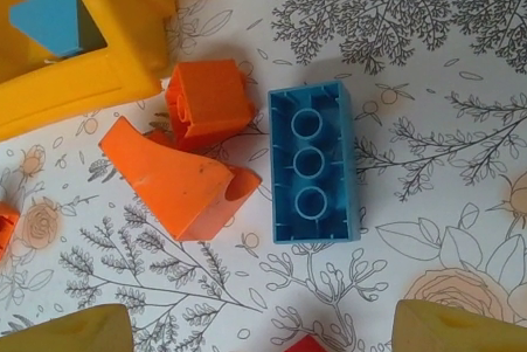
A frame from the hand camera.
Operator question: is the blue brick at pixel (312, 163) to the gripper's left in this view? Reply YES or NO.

NO

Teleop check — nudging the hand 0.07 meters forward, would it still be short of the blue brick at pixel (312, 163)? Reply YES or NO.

YES

